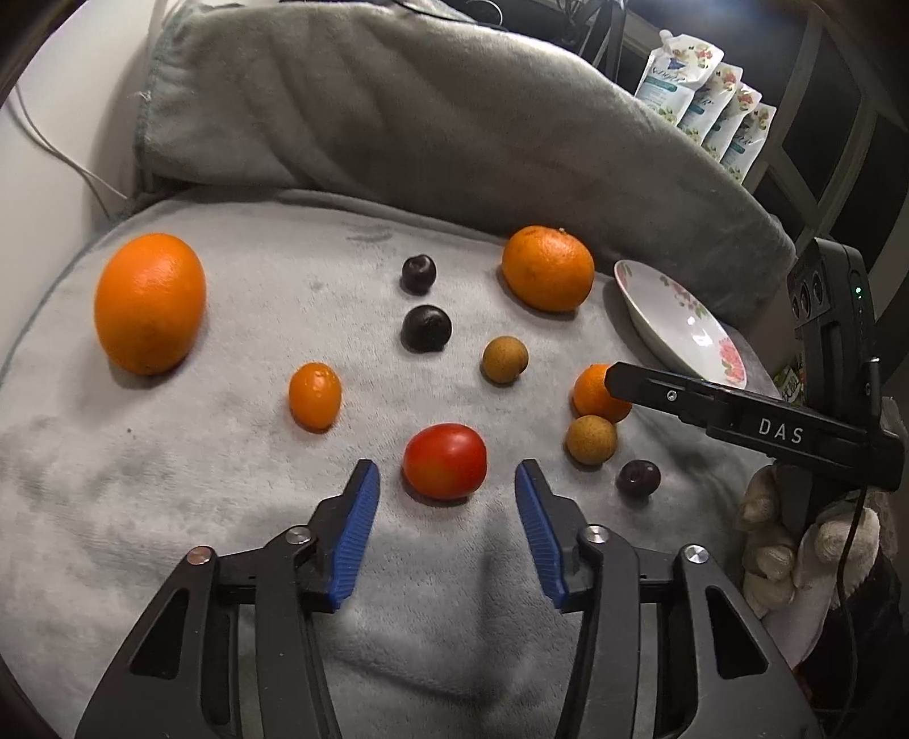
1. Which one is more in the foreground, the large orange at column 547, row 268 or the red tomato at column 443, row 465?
The closer one is the red tomato.
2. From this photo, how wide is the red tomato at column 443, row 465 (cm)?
Around 3.2 centimetres, I'd say.
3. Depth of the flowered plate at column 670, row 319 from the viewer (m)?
Roughly 0.325 metres.
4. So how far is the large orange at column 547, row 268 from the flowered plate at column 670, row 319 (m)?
I get 0.205 metres.
